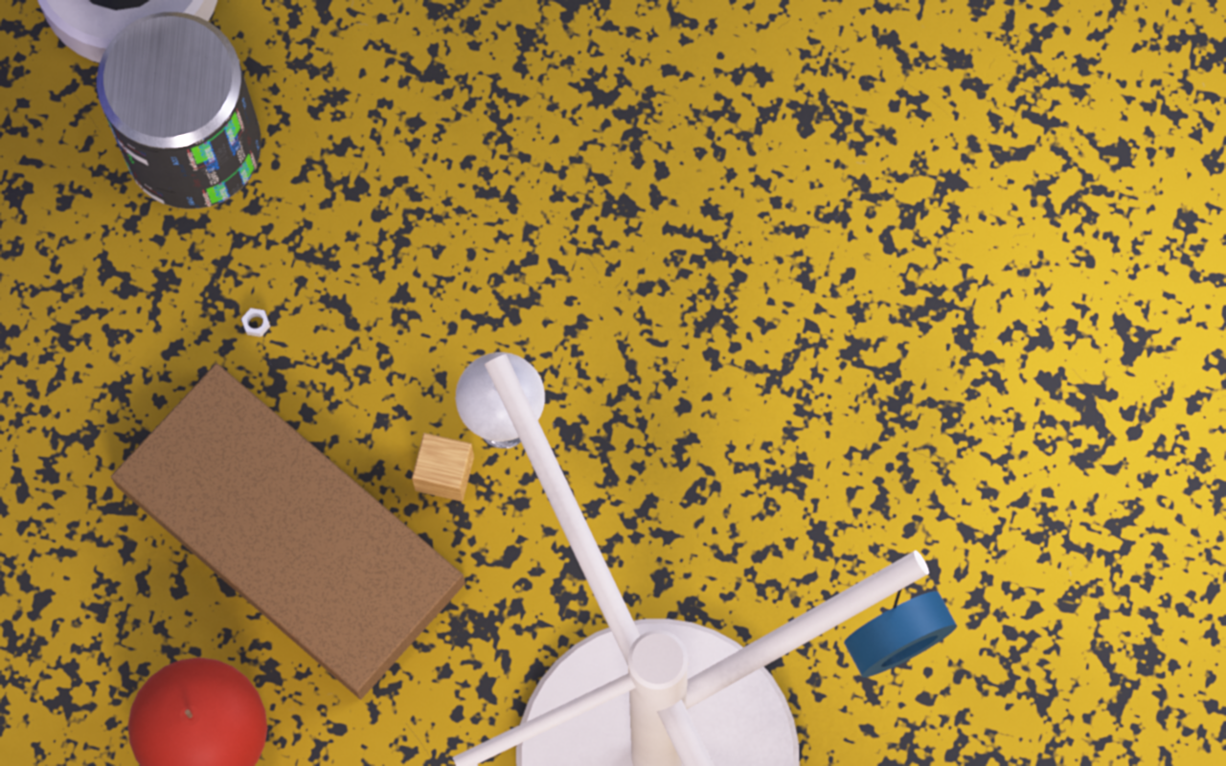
> In this picture, how far from the camera is the nut located at (x=256, y=314) in metres? Return JSON.
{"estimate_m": 1.96}
> Let me check the distance from the nut located at (x=256, y=314) to the spot at (x=806, y=248). Use metres. Return JSON.
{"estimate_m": 0.30}
> Please tell me the depth of the box located at (x=288, y=530) as seen from the camera. Use metres. Return JSON.
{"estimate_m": 1.91}
> Let me know the depth of the bulb located at (x=488, y=402). Use metres. Return JSON.
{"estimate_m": 1.76}
> Range to the spot at (x=327, y=498) in metres? Return JSON.
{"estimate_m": 1.91}
> Estimate how far from the lens the spot at (x=831, y=522) is. Use metres. Return JSON.
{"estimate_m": 1.93}
